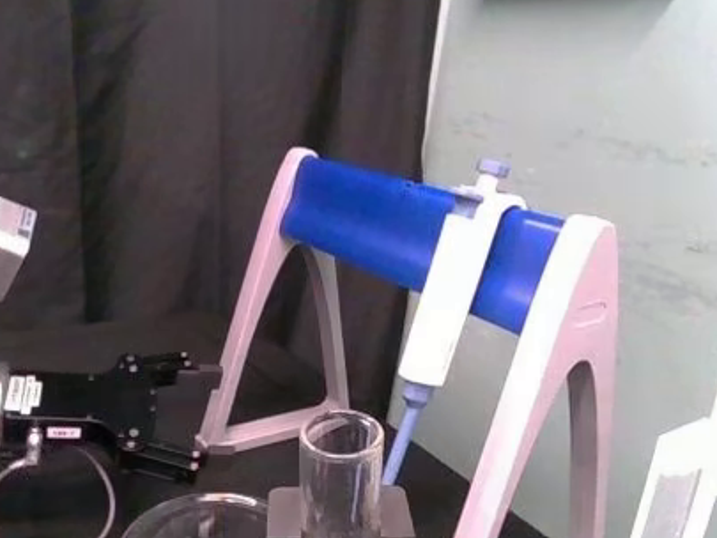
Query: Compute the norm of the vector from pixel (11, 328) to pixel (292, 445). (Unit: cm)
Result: Around 42.6 cm.
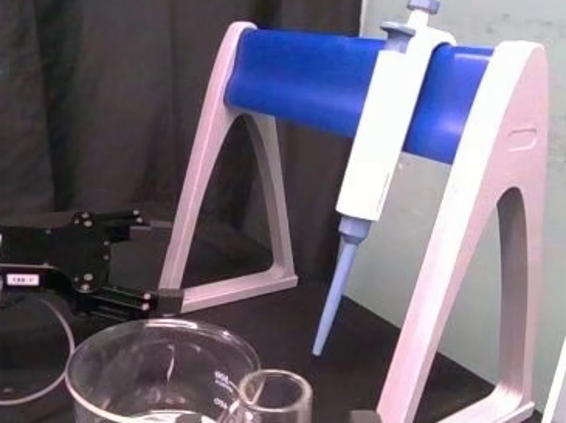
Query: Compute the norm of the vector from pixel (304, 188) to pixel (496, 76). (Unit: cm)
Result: Around 71.7 cm.
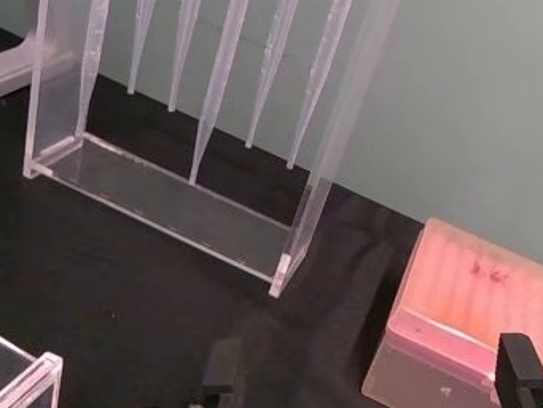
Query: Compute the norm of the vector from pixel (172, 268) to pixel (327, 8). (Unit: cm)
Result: Around 45.5 cm.
